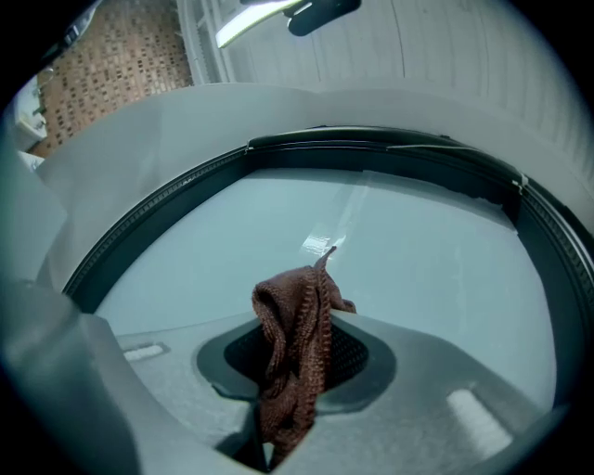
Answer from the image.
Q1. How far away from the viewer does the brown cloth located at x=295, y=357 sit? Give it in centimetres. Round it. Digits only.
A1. 7

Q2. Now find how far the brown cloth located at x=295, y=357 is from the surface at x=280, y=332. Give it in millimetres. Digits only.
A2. 19

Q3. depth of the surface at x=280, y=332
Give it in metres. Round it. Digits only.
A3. 0.07

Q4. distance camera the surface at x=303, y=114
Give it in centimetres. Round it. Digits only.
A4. 79

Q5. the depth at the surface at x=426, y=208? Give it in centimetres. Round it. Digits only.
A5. 20

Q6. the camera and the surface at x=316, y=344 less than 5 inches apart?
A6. Yes.

